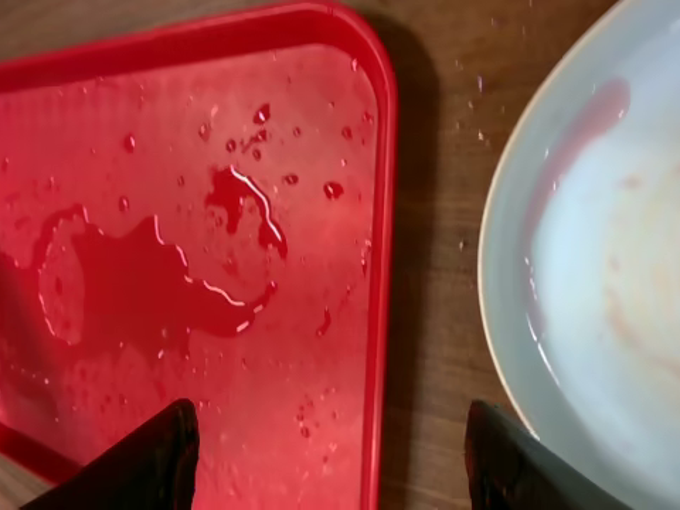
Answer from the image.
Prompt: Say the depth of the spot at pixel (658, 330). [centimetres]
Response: ~15.1 centimetres.

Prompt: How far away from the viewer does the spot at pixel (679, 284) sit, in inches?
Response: ~5.8 inches.

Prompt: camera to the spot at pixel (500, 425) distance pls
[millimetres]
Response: ~79 millimetres.

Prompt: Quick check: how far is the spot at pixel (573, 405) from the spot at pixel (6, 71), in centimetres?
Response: ~38.4 centimetres.

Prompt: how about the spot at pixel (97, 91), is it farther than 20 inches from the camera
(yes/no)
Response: No.

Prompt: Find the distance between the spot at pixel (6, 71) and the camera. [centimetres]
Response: ~30.5 centimetres.

